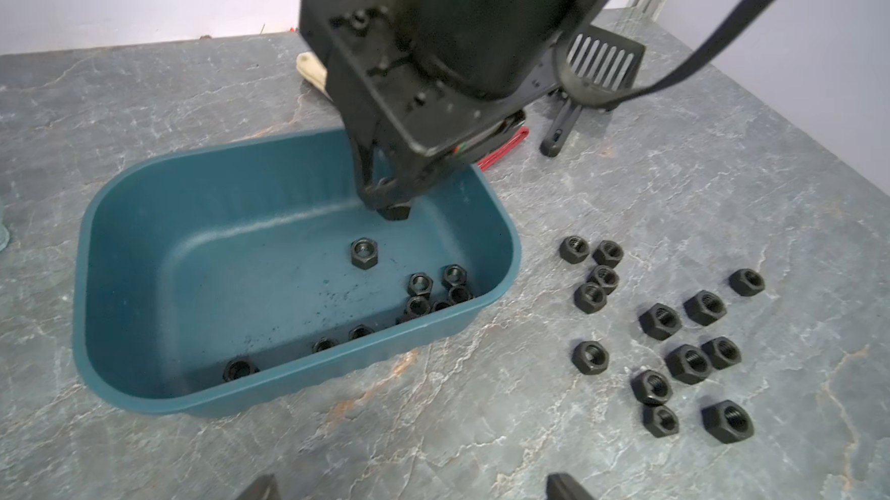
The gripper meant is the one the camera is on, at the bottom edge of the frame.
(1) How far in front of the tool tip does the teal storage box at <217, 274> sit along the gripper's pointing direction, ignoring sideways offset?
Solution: That'd be 17.3 cm.
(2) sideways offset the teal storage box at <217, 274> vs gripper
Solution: About 14.3 cm to the left.
